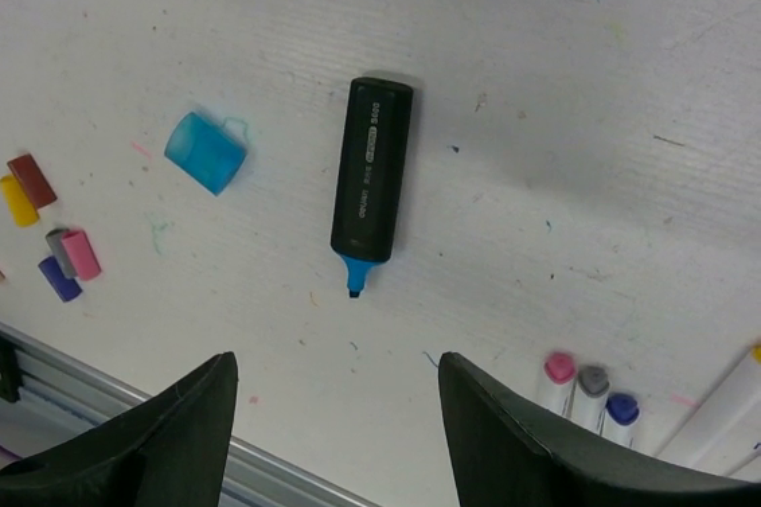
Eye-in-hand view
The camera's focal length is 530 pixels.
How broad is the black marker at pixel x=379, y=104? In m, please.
0.025 m

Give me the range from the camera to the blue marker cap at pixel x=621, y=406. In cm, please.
22.9 cm

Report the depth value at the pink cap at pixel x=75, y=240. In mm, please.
313 mm

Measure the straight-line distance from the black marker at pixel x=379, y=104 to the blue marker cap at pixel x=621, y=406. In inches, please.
6.6 in

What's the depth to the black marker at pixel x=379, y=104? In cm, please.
19.5 cm

